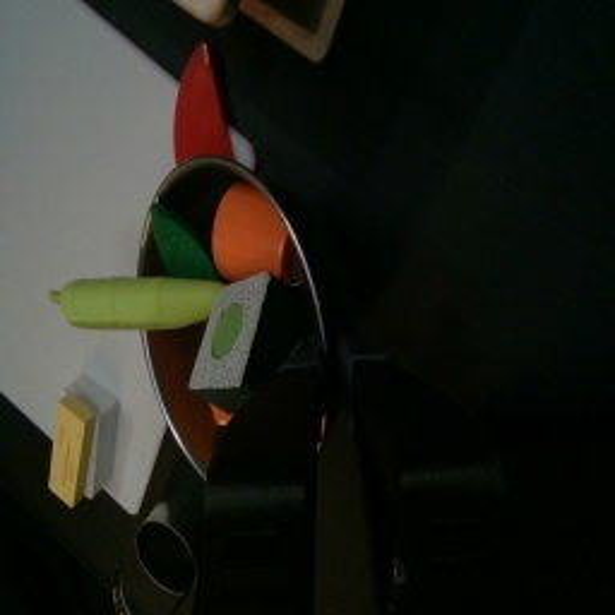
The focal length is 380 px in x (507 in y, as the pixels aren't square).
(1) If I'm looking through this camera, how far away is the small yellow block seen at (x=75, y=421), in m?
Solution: The camera is 0.247 metres from the small yellow block seen at (x=75, y=421).
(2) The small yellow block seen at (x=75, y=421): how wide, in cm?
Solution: Best guess: 2.6 centimetres.
